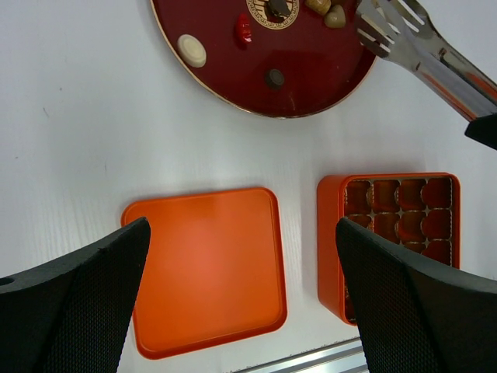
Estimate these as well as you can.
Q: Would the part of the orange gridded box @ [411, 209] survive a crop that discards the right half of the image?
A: no
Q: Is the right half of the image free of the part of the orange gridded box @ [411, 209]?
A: no
